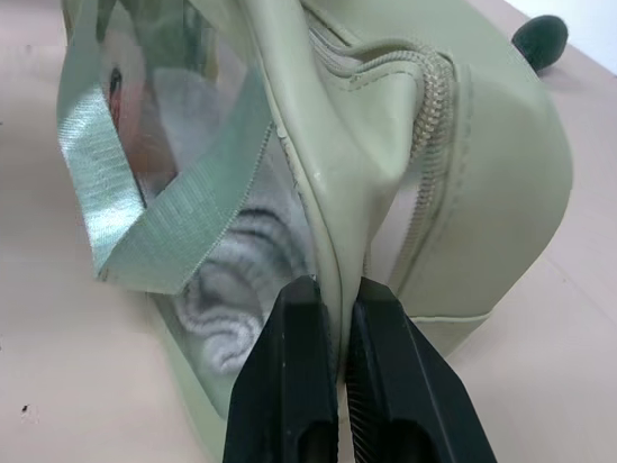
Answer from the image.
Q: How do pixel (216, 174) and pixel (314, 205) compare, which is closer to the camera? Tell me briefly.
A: That's pixel (314, 205).
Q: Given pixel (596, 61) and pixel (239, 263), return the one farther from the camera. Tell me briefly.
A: Pixel (596, 61) is the more distant one.
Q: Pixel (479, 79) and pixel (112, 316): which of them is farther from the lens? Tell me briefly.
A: Pixel (112, 316), it's more distant.
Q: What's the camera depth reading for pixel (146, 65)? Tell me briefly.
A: I'd estimate 18.6 centimeters.
